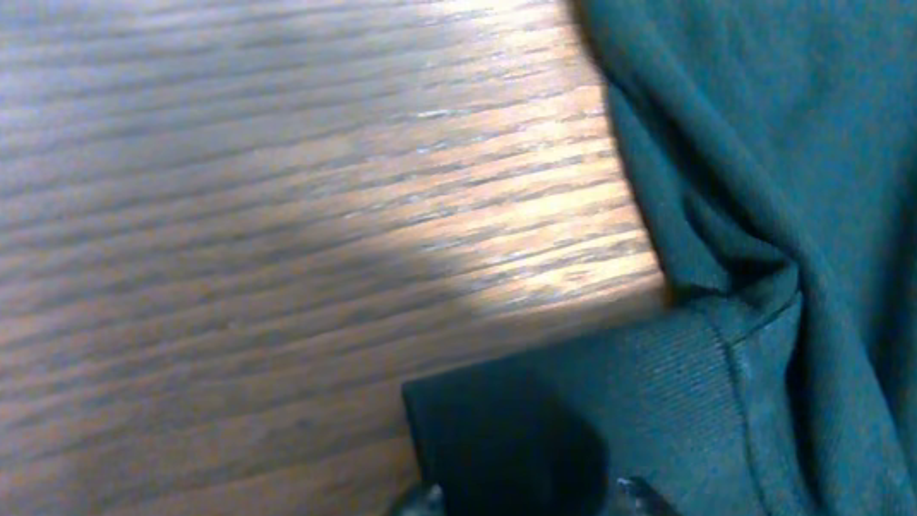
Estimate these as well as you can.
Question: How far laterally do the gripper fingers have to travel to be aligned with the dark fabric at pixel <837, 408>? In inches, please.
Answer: Right by 2.7 in.

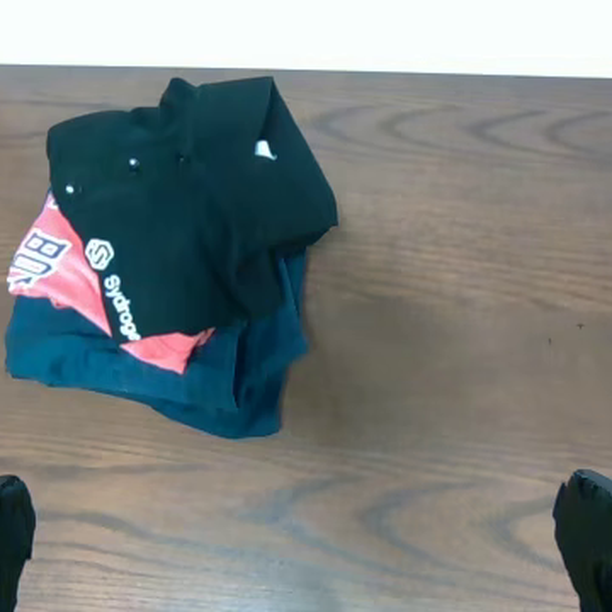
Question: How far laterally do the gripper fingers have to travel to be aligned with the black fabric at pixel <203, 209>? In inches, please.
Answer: Left by 2.9 in.

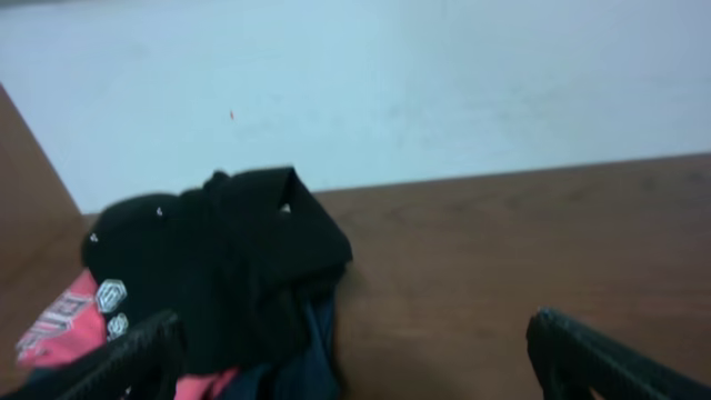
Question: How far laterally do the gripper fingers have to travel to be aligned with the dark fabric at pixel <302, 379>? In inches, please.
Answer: Left by 1.8 in.

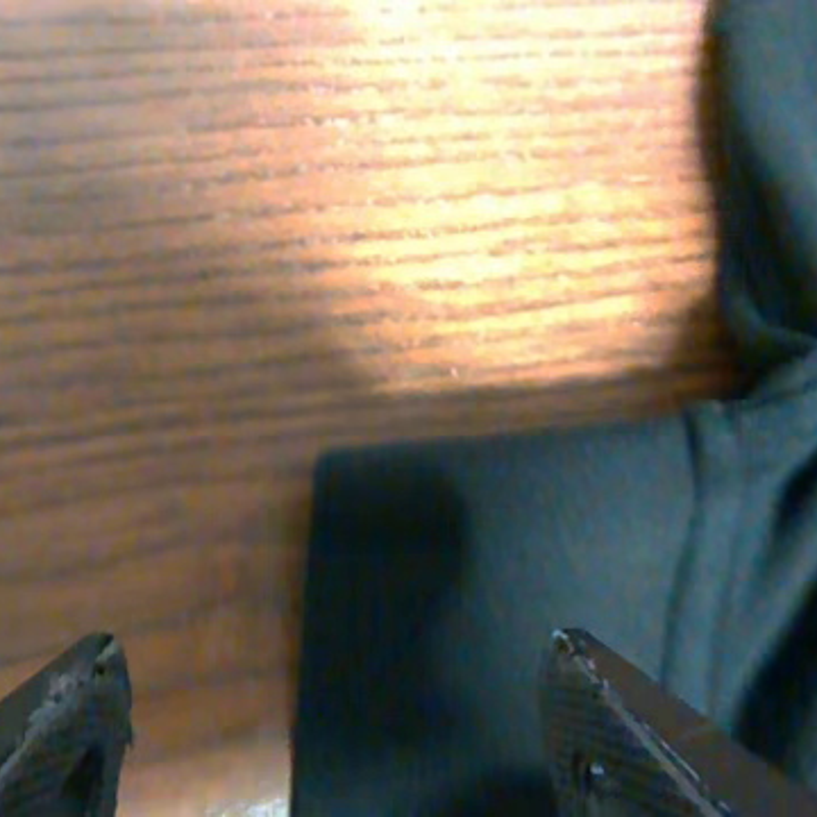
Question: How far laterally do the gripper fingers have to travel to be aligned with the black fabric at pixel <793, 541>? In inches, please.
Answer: Right by 3.4 in.

